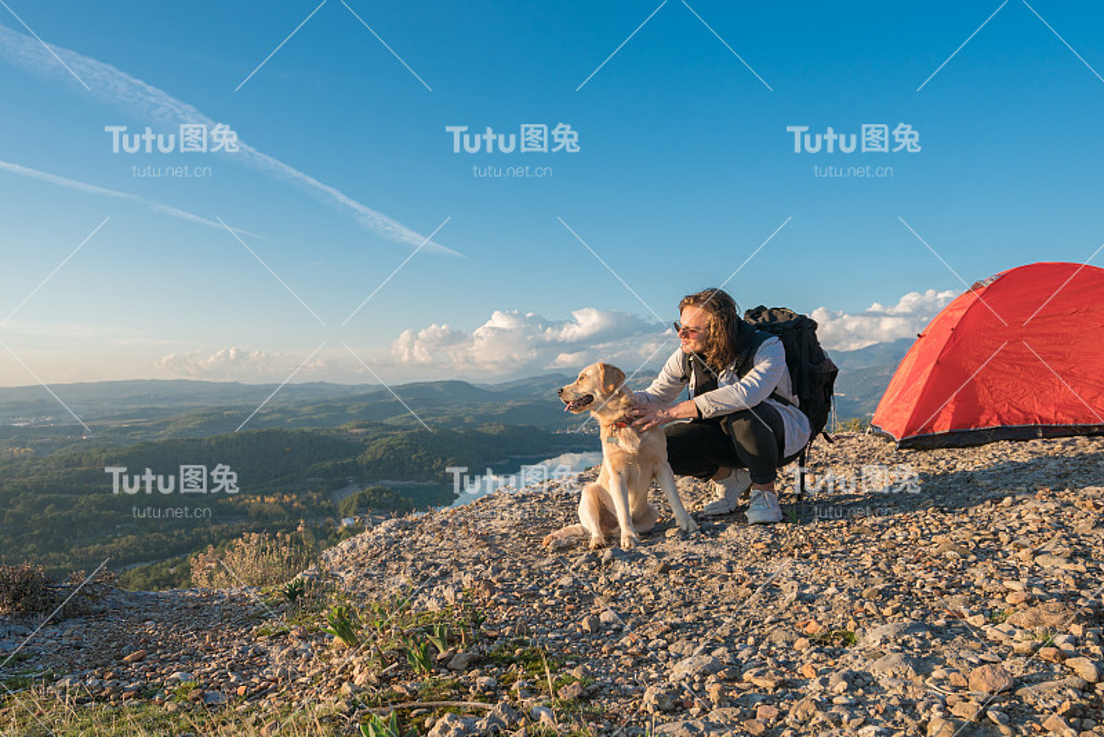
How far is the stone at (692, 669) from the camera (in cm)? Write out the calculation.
Edge pixels: (669, 674), (722, 664)
Actual size ≈ 31.2 cm
Size in pixels = √((722 - 669)² + (674 - 664)²) = 54 px
Focal length ≈ 580 px
Depth = focal length × actual size / size in pixels = 580 × 31.2 / 54 = 335.1 cm
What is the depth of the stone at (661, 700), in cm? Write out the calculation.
Edge pixels: (642, 700), (677, 700)
Actual size ≈ 18.8 cm
Size in pixels = 677 - 642 = 35 px
Depth = focal length × actual size / size in pixels = 580 × 18.8 / 35 = 311.5 cm
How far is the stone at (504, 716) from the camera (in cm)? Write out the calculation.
Edge pixels: (494, 706), (517, 723)
Actual size ≈ 15.2 cm
Size in pixels = √((517 - 494)² + (723 - 706)²) = 29 px
Depth = focal length × actual size / size in pixels = 580 × 15.2 / 29 = 304.0 cm
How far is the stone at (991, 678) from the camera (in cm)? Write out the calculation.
Edge pixels: (968, 679), (1013, 679)
Actual size ≈ 22.7 cm
Size in pixels = 1013 - 968 = 45 px
Depth = focal length × actual size / size in pixels = 580 × 22.7 / 45 = 292.6 cm
